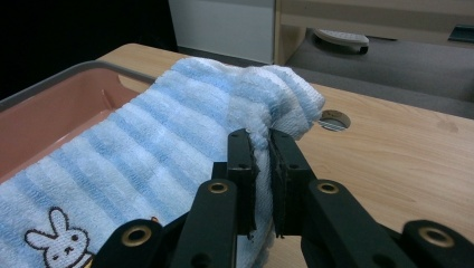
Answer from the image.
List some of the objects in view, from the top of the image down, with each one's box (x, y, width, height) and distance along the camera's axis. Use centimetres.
white office chair base: [313, 29, 56, 26]; 166.9 cm
pink plastic bin: [0, 61, 154, 122]; 34.0 cm

